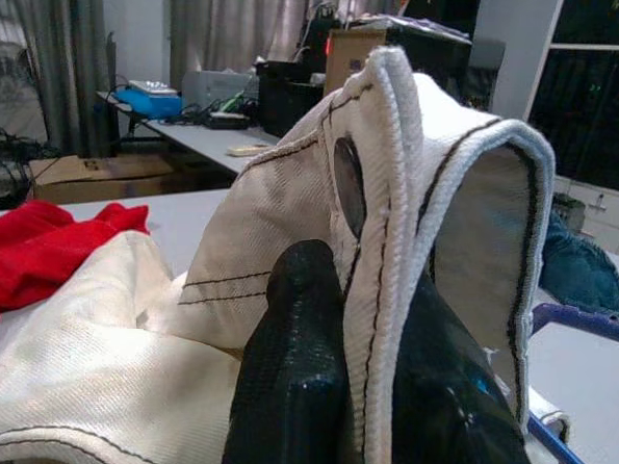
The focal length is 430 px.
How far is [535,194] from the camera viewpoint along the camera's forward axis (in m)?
0.078

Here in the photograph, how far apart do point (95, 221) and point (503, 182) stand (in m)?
0.559

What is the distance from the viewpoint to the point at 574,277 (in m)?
0.544

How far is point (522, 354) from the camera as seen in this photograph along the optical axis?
97 millimetres

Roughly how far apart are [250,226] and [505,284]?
0.066 m

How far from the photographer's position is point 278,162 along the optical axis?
0.112 m

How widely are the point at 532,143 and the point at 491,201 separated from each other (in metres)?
0.016

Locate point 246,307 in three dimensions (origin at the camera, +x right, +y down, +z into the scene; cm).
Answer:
(-1.8, 2.1, 11.8)

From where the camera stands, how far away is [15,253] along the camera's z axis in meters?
0.424

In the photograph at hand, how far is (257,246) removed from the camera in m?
0.117

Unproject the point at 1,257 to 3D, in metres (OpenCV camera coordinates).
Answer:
(-0.303, 0.025, 0.413)

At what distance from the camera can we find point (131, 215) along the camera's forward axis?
1.925 ft

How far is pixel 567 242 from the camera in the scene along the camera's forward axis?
1.856ft

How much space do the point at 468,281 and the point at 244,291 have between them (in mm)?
59

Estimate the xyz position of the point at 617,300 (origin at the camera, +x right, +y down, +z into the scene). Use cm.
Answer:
(38.4, 8.5, 52.0)

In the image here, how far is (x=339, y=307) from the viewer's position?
0.066 m
